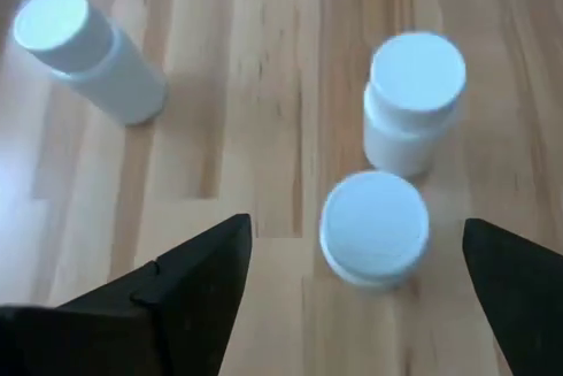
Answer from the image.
Only counting the approach direction, the white-capped pill bottle is forward of the fingertip plane by one centimetre.
